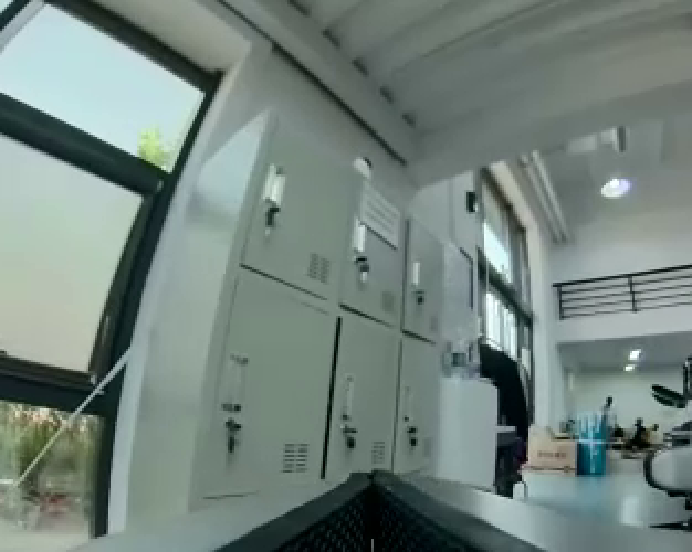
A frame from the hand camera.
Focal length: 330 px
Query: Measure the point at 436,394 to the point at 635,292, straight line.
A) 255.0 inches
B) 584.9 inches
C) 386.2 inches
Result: A
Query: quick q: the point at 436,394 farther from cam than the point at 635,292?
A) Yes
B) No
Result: B
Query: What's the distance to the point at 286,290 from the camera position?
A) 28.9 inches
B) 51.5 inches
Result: A
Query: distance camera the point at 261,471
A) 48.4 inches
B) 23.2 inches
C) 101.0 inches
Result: B
